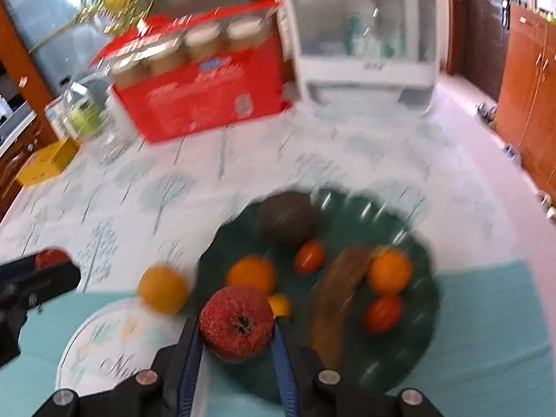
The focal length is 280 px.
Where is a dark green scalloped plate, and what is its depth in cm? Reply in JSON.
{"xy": [377, 362], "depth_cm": 20.2}
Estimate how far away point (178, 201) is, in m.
0.399
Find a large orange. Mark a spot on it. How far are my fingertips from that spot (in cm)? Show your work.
Where the fingertips would meet: pixel (238, 327), depth ≈ 12.9 cm
Large orange: pixel (252, 271), depth ≈ 25.7 cm
Forward = object depth − fingertip depth = 25.7 − 12.9 = 12.8 cm
Right of the fingertips ≈ 1.3 cm
Down from the fingertips ≈ -1.7 cm
Distance = √(forward² + right² + down²) = √(12.8² + 1.3² + (-1.7)²) = 13.0 cm
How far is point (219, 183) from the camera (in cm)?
39.9
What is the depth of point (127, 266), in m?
0.352
